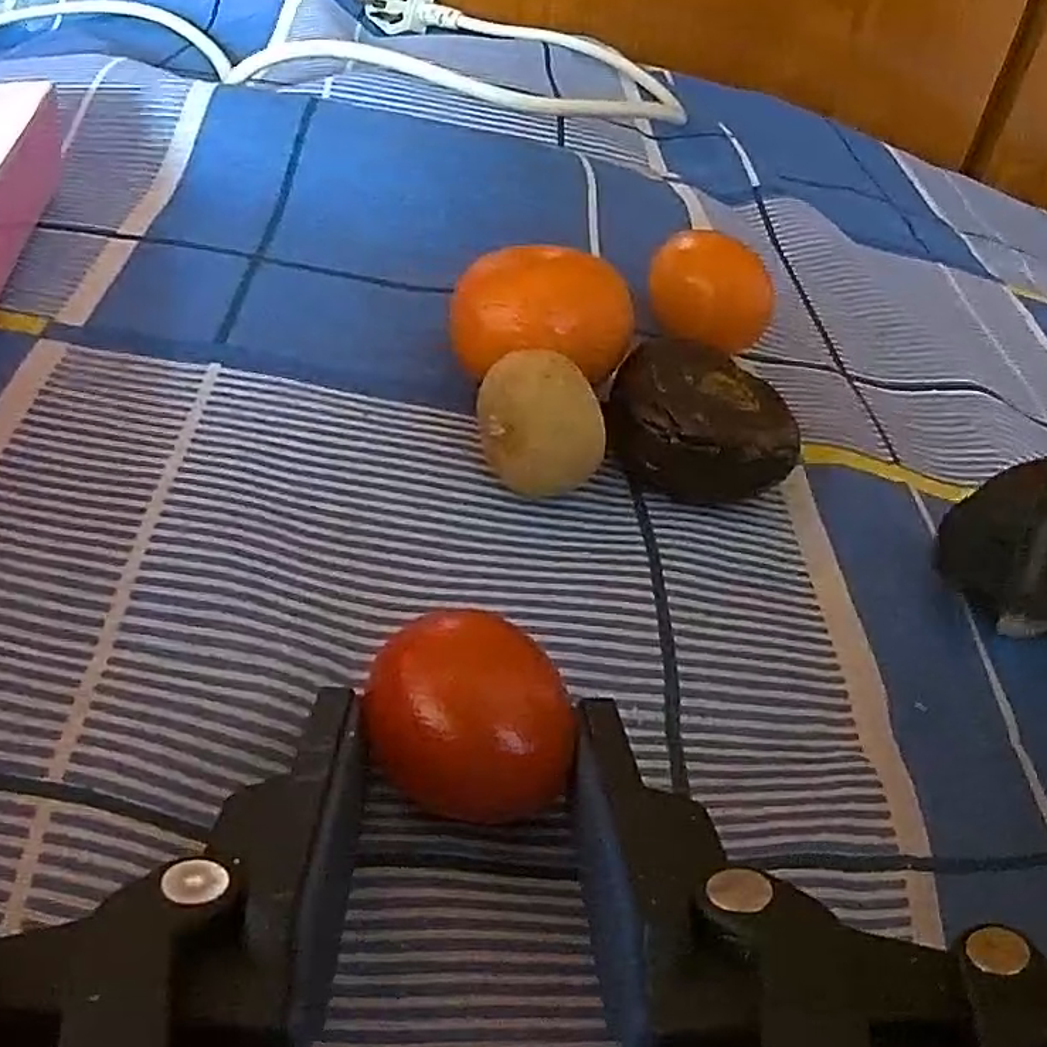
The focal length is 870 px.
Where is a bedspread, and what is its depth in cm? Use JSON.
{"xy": [216, 526], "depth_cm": 15.2}
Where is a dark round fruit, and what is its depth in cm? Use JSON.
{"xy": [704, 422], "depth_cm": 17.7}
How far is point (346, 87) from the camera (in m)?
0.290
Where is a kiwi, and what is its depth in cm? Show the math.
Pixel: (540, 422)
Endpoints: (541, 350), (541, 497)
Span in pixels = 497 - 350 = 147 px
Physical span ≈ 2.9 cm
Distance from the camera = focal length * physical span / span in pixels = 870 * 2.9 / 147 = 17.2 cm
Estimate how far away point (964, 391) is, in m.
0.256
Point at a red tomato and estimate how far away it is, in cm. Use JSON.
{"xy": [471, 711], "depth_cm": 10.8}
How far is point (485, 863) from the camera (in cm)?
11.5
